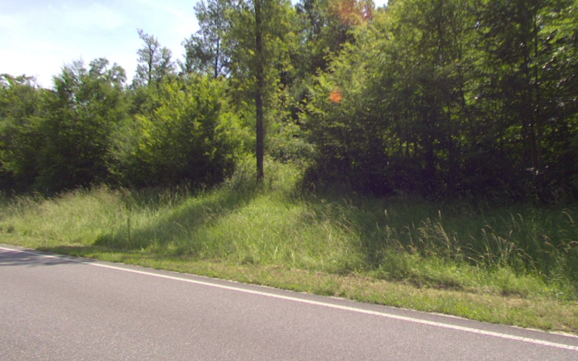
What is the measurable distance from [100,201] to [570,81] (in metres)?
18.8

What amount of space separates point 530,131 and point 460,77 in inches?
102

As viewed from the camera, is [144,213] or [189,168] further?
[189,168]

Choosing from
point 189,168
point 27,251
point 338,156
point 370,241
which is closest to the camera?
point 370,241

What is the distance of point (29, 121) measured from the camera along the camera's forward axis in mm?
28056

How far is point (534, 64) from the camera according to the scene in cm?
1281

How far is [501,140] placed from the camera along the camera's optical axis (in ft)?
43.5

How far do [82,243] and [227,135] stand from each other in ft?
22.7

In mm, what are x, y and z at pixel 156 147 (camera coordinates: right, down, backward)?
(-5747, -1379, -22971)

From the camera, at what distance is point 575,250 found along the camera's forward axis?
9074 mm

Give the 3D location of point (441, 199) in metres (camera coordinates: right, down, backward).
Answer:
(4.42, 0.52, -14.95)

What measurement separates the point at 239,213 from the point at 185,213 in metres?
2.46

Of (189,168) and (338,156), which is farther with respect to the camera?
(189,168)

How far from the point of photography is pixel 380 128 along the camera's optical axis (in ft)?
53.8

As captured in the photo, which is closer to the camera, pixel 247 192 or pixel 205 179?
pixel 247 192

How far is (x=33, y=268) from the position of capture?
10817mm

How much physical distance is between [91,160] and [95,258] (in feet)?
55.5

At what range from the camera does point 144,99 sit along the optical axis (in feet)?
173

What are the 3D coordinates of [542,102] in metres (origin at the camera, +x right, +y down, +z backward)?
(6.07, -1.82, -12.29)

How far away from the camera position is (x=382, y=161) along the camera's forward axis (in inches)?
698

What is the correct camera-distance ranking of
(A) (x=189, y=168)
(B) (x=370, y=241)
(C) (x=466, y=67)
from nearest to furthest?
(B) (x=370, y=241) < (C) (x=466, y=67) < (A) (x=189, y=168)

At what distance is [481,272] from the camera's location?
8971mm

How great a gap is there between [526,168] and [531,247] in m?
5.15
